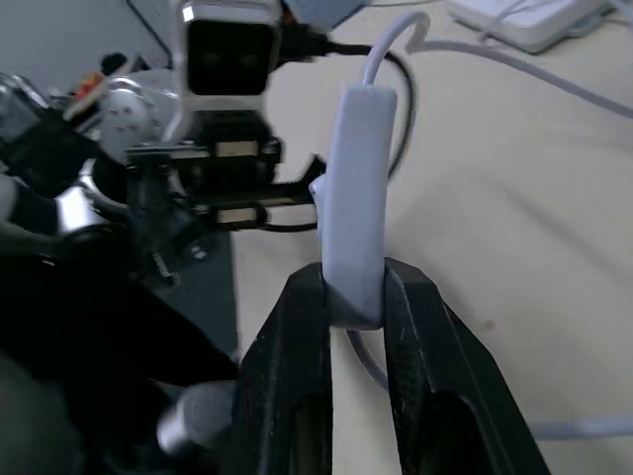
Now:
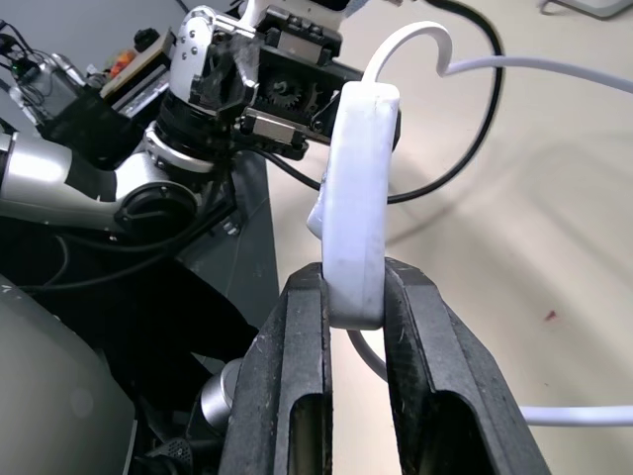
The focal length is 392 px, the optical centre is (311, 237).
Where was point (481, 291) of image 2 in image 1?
hidden
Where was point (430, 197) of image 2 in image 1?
hidden
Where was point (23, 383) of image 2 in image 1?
out of view
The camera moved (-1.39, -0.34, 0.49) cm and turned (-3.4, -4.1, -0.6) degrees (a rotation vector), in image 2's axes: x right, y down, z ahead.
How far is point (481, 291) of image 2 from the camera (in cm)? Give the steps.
Match in image 1: hidden, so can't triangulate
Depth by eye ≈ 23.2 cm
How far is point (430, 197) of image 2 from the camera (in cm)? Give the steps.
Match in image 1: hidden, so can't triangulate
Depth by eye ≈ 30.0 cm
